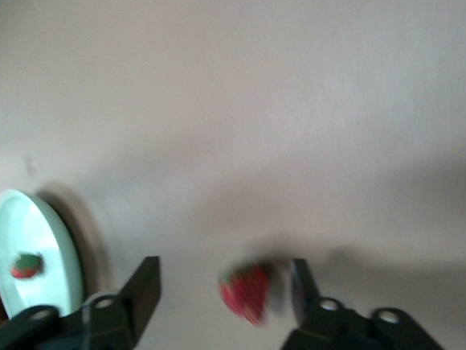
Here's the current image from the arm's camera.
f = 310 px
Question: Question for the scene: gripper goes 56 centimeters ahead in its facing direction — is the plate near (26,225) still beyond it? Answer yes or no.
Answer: No.

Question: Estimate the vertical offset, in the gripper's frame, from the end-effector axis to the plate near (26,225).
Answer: 54 millimeters down.

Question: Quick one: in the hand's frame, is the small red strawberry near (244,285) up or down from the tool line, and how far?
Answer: 21 millimeters down.

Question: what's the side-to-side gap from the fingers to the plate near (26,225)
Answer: 273 millimeters to the left.

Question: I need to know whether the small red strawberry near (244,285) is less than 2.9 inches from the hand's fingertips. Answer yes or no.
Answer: Yes.

